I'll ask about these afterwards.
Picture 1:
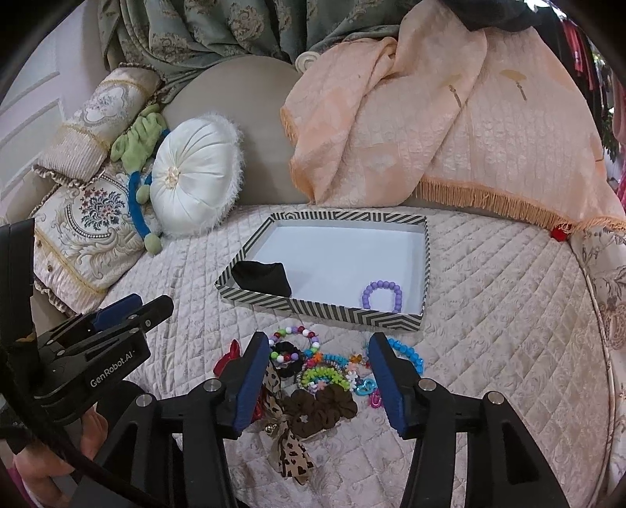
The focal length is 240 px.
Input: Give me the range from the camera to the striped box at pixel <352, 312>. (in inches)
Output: 11.8
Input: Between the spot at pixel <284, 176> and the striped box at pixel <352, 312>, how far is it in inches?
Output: 19.2
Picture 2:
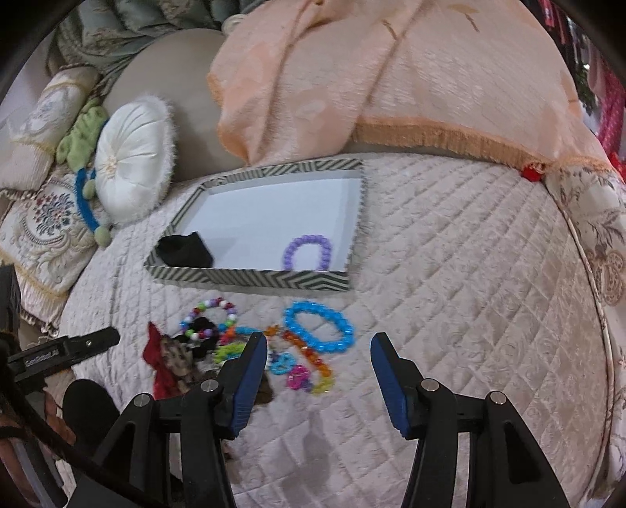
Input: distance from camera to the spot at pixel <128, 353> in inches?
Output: 10.3
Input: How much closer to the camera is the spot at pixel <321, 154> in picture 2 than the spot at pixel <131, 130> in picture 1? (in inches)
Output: 6.3
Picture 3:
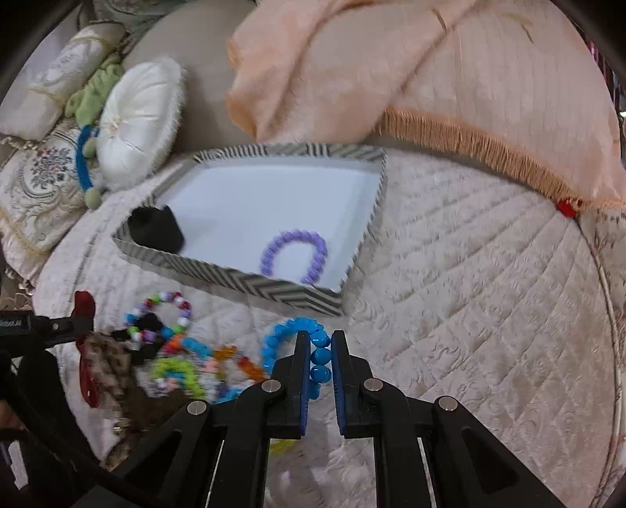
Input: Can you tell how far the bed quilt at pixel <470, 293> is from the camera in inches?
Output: 7.0
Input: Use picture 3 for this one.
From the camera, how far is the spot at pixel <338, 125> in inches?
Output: 13.6
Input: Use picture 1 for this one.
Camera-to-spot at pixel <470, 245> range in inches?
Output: 14.7
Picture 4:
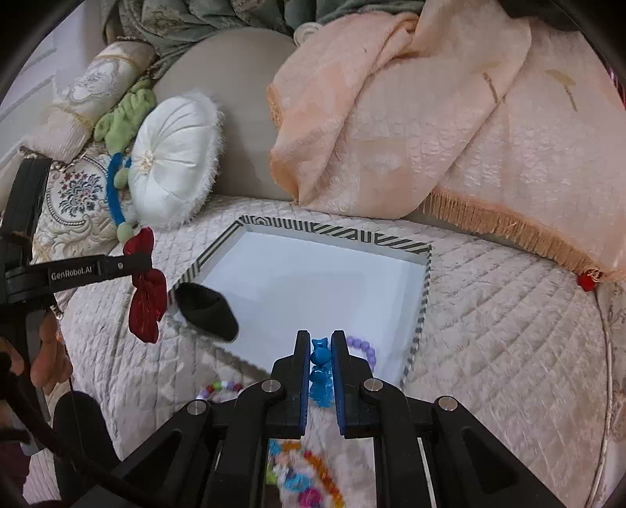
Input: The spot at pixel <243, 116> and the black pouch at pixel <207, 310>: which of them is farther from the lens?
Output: spot at pixel <243, 116>
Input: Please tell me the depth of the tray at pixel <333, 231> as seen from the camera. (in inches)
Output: 14.1
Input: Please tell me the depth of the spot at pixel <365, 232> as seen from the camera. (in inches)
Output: 13.2
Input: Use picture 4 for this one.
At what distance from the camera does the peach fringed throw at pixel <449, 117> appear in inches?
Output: 9.7
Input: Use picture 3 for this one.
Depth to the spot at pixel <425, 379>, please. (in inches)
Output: 5.6
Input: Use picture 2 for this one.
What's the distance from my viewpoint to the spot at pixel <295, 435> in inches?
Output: 6.8
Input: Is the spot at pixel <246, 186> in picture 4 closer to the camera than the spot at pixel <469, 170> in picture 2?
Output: no
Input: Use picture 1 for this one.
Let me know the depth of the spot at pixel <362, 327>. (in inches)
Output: 12.3
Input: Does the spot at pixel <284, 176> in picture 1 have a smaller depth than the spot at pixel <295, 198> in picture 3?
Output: no
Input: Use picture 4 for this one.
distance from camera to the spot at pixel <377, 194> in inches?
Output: 15.0
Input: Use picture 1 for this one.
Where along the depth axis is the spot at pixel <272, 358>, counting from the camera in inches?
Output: 11.2
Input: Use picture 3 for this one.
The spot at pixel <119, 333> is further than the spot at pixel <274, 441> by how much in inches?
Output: 2.1
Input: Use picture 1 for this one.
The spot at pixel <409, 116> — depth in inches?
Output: 15.1
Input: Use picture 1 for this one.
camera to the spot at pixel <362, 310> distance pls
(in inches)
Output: 11.4
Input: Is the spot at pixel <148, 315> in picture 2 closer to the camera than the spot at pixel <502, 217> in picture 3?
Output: no
